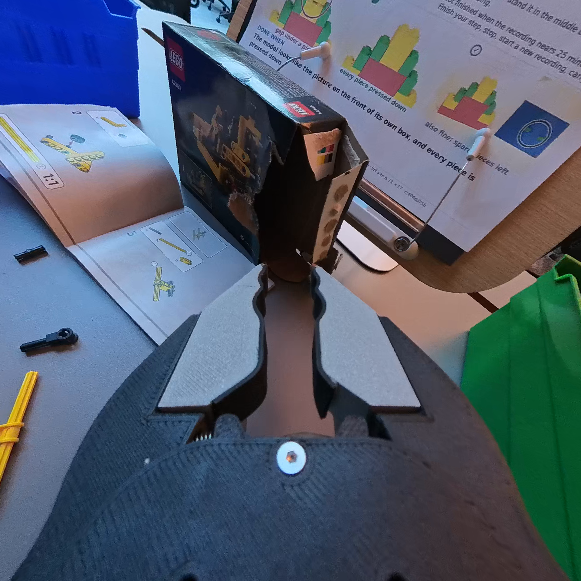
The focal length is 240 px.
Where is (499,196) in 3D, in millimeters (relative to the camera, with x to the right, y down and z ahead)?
(150, -68, 175)

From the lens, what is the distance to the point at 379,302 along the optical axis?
25.0 centimetres

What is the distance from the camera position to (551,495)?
105 millimetres

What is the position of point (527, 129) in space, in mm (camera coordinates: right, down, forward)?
(160, -108, 164)

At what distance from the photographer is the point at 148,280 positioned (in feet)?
0.598

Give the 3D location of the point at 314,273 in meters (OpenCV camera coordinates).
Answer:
(0.012, -0.009, 0.124)

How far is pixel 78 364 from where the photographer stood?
141 millimetres

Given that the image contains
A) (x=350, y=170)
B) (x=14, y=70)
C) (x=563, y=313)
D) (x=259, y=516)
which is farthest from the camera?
(x=14, y=70)

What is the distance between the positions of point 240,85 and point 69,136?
14.9 cm

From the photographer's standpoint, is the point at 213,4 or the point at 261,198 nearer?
the point at 261,198

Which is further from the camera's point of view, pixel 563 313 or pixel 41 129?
pixel 41 129

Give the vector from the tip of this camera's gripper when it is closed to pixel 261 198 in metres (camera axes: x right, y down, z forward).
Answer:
(-0.021, -0.056, 0.031)

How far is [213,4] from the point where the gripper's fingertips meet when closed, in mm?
6452

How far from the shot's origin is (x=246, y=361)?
2.97 inches

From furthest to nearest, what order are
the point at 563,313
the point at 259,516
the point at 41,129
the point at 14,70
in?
the point at 14,70
the point at 41,129
the point at 563,313
the point at 259,516

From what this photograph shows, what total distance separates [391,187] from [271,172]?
10.4 centimetres

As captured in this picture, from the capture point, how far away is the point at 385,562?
3.8 cm

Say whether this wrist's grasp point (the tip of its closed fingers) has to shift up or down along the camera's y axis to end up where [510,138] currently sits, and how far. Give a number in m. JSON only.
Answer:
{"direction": "up", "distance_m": 0.091}

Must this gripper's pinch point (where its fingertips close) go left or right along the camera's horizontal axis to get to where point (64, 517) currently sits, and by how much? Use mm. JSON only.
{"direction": "left", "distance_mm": 41}

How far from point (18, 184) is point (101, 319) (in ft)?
0.339

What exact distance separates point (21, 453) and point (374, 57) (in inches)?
13.16

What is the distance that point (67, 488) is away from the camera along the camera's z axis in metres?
0.048

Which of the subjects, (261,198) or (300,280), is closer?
(261,198)

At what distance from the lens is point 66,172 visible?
6.81 inches

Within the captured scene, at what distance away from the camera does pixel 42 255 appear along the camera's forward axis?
17.2cm

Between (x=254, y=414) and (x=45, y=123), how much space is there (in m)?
0.271

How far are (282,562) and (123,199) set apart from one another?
23.7cm
